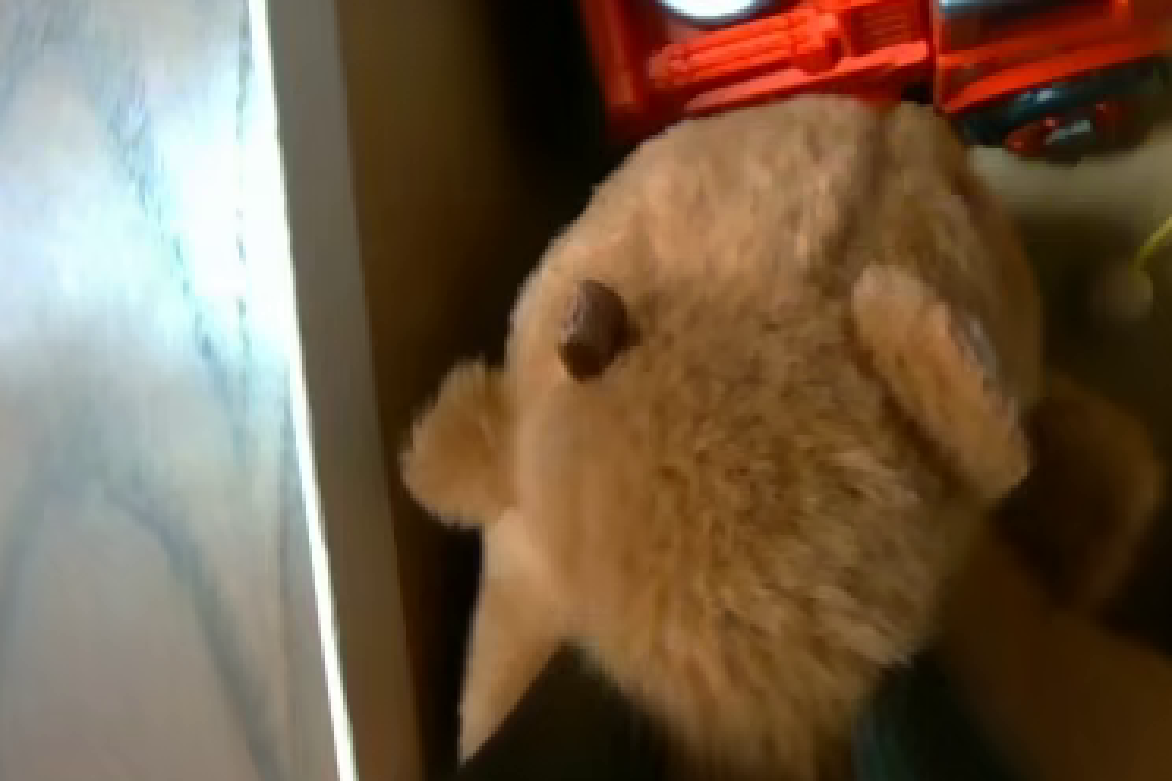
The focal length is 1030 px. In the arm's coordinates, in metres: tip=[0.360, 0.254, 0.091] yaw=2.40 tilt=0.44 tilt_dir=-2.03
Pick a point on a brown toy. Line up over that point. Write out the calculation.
Brown toy: at (745, 442)
Going straight down, the gripper lands at: (738, 629)
Gap right in the image ~ 0.003 m
Gap up in the image ~ 0.020 m
Image right, in the arm's axes = (cos(yaw), sin(yaw)) = (cos(2.40), sin(2.40)) = (-0.737, 0.675)
Image up, in the arm's axes = (-sin(yaw), cos(yaw)) = (-0.675, -0.737)
Move = gap right * image right + gap up * image up = 0.003 * (-0.737, 0.675) + 0.020 * (-0.675, -0.737) = (-0.016, -0.013) m
Target = tip + move = (0.360, 0.254) + (-0.016, -0.013) = (0.344, 0.241) m
Length of the move = sqrt((-0.016)**2 + (-0.013)**2) = 0.021 m
Already lined up (within 0.02 m)? 0.021 >= 0.02, so no
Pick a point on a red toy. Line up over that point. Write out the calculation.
Red toy: at (1041, 74)
Going straight down, the gripper lands at: (738, 629)
Gap right in the image ~ 0.034 m
Gap up in the image ~ 0.059 m
Image right, in the arm's axes = (cos(yaw), sin(yaw)) = (cos(2.40), sin(2.40)) = (-0.737, 0.675)
Image up, in the arm's axes = (-sin(yaw), cos(yaw)) = (-0.675, -0.737)
Move = gap right * image right + gap up * image up = 0.034 * (-0.737, 0.675) + 0.059 * (-0.675, -0.737) = (-0.065, -0.021) m
Target = tip + move = (0.360, 0.254) + (-0.065, -0.021) = (0.295, 0.233) m
Length of the move = sqrt((-0.065)**2 + (-0.021)**2) = 0.068 m
Already lined up (within 0.02 m)? 0.068 >= 0.02, so no
